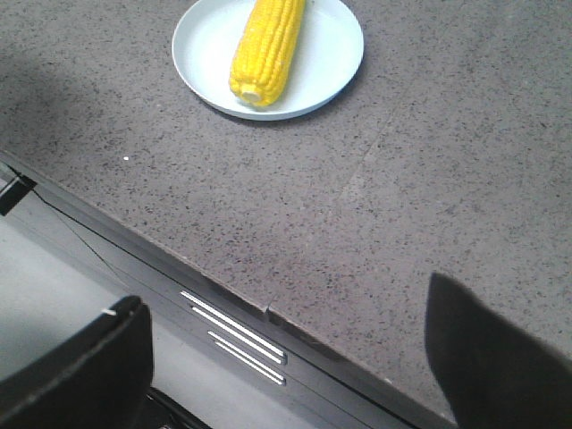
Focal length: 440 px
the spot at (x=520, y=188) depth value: 36.9 centimetres
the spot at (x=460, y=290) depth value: 11.0 centimetres
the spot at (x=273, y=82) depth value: 37.9 centimetres
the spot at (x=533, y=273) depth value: 33.4 centimetres
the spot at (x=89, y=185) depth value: 37.0 centimetres
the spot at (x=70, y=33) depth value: 45.9 centimetres
